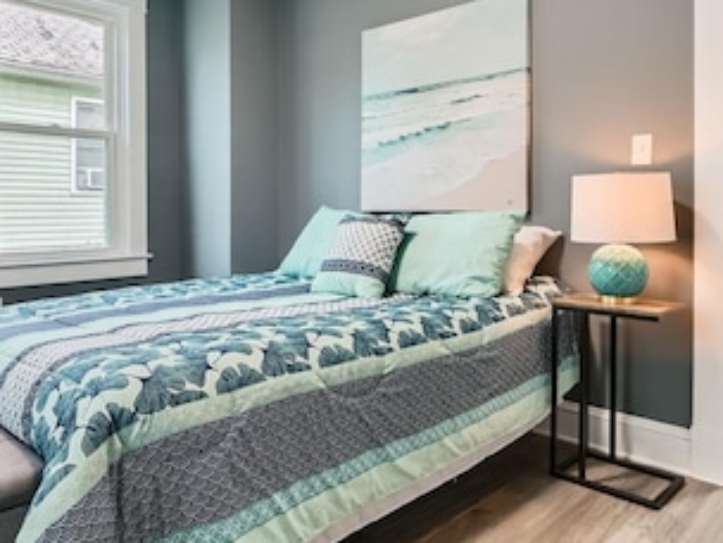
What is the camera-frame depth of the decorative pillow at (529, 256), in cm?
258.0
